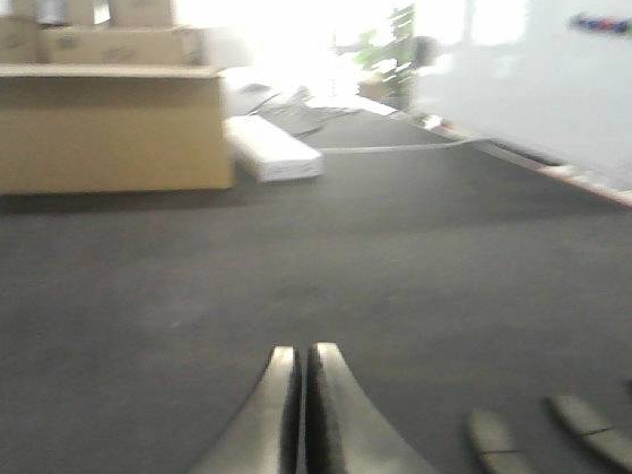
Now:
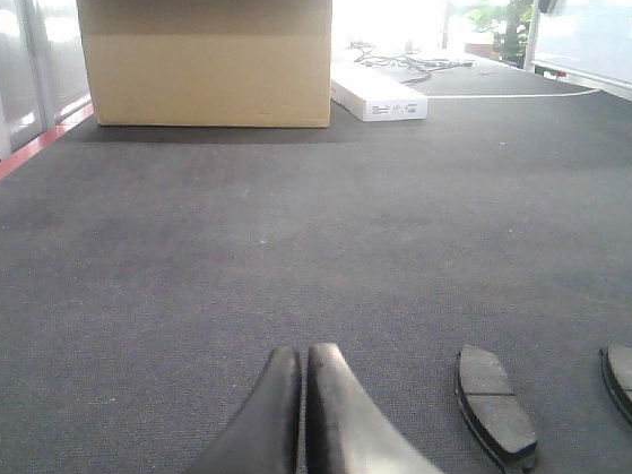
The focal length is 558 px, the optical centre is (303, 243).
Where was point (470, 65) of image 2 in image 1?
[358, 113]
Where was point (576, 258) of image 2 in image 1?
[446, 321]
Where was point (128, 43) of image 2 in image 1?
[26, 116]
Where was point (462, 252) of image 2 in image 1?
[354, 322]
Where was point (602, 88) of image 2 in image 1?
[471, 138]
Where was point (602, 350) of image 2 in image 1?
[464, 409]
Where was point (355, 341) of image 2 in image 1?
hidden
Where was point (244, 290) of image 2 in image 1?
[161, 378]
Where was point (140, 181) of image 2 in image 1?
[48, 262]
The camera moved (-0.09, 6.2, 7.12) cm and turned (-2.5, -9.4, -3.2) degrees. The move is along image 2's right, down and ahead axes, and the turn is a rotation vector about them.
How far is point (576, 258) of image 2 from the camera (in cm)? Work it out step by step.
Same point in image 1: (446, 321)
Lens distortion: small
With the camera's turn undone = (446, 321) rotated by (2.5, 9.4, 3.2) degrees = (543, 311)
Disparity in y = 311 − 258 = 53 px
Pixels from centre = 311 − 243 = 68 px
Depth = (focal length × move down − pixels from centre × move ahead) / disparity = (558 × 6.2 − 68 × 7.12) / 53 = (3459.6 − 484.16) / 53 = 2975.44 / 53 = 56.1 cm
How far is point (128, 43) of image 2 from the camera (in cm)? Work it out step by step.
Same point in image 1: (26, 116)
Lens distortion: small
With the camera's turn undone = (26, 116) rotated by (2.5, 9.4, 3.2) degrees = (138, 87)
Disparity in y = 87 − 43 = 44 px
Pixels from centre = 87 − 243 = -156 px
Depth = (focal length × move down − pixels from centre × move ahead) / disparity = (558 × 6.2 − (-156) × 7.12) / 44 = (3459.6 − (-1110.72)) / 44 = 4570.32 / 44 = 103.9 cm
